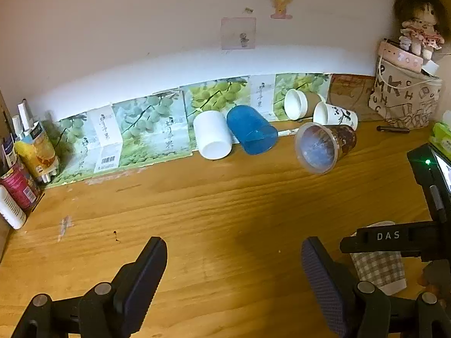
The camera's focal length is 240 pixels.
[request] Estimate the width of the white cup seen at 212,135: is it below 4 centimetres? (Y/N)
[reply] N
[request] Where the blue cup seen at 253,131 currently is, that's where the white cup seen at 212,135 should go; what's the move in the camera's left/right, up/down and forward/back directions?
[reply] Right 7.2 centimetres, up 0.7 centimetres and forward 0.2 centimetres
